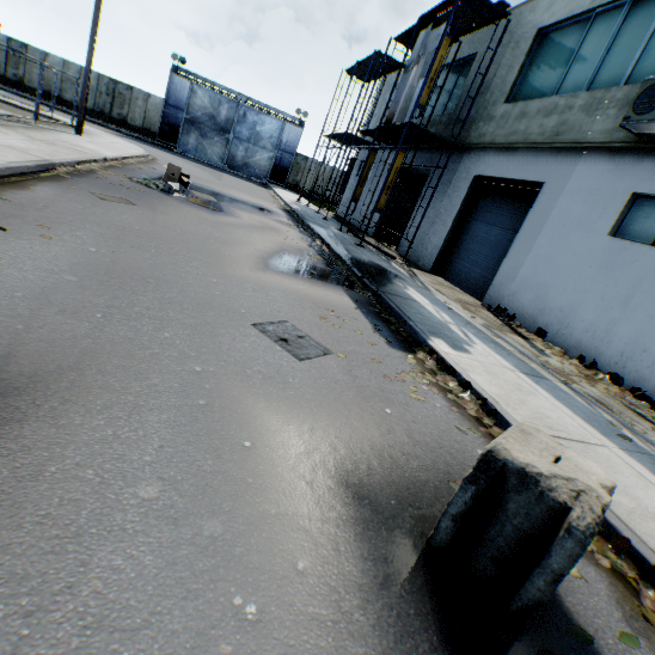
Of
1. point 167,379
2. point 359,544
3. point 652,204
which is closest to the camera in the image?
point 359,544

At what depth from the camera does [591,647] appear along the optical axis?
247cm

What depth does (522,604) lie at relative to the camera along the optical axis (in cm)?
229

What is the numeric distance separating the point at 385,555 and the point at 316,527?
0.47 m

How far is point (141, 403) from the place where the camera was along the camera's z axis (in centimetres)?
289

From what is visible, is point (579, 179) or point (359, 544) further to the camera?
point (579, 179)

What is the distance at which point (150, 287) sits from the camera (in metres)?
4.82

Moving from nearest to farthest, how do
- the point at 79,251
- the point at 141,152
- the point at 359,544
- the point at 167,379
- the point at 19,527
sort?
the point at 19,527, the point at 359,544, the point at 167,379, the point at 79,251, the point at 141,152

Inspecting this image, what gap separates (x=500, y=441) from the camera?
101 inches

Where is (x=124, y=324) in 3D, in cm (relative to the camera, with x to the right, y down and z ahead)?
(-204, -4, 380)

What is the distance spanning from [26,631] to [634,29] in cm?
1483

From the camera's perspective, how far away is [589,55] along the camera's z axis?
413 inches

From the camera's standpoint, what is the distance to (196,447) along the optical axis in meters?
2.71

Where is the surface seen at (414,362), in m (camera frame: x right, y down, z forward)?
(1.29, 0.51, 5.80)

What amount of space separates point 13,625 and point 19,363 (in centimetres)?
186

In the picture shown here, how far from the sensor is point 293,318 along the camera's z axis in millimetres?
5685

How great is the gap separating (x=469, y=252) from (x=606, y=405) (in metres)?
8.19

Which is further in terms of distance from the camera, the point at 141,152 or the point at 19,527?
the point at 141,152

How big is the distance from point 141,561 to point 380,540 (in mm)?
1446

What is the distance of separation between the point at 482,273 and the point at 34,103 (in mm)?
31162

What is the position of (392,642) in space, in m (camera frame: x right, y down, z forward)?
(0.33, 1.59, 2.04)

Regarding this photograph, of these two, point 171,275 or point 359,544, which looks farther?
point 171,275

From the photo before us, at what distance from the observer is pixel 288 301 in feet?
20.7
